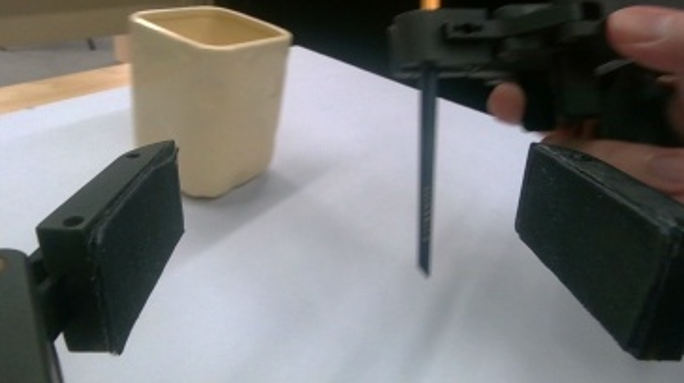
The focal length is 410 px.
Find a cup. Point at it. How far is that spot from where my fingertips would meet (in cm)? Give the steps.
Where the fingertips would meet: pixel (345, 180), depth ≈ 11.2 cm
Cup: pixel (209, 53), depth ≈ 22.3 cm
Forward = object depth - fingertip depth = 22.3 - 11.2 = 11.1 cm
Right of the fingertips ≈ -6.4 cm
Down from the fingertips ≈ -6.3 cm
Distance = √(forward² + right² + down²) = √(11.1² + (-6.4)² + (-6.3)²) = 14.3 cm
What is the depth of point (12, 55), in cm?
209.3
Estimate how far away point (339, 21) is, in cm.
106.0
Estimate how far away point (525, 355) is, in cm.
21.5
